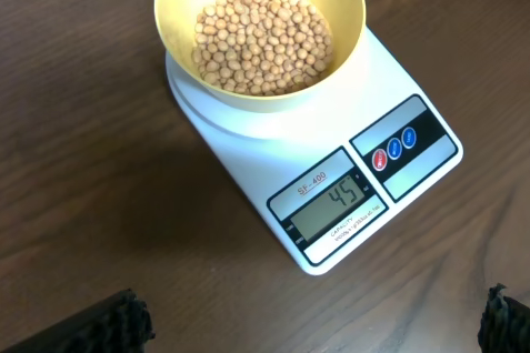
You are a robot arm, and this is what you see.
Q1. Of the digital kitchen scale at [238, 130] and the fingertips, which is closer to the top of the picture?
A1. the digital kitchen scale at [238, 130]

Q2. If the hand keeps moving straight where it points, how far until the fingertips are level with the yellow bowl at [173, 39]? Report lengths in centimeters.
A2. 14.7 cm

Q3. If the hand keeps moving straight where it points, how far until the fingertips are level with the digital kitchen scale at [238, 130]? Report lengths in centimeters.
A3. 15.3 cm

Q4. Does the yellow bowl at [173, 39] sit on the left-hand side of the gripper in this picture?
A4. yes

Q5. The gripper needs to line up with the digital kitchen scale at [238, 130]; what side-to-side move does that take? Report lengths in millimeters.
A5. 51 mm left

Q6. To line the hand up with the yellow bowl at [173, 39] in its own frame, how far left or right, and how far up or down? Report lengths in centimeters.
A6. 8.1 cm left and 6.0 cm up

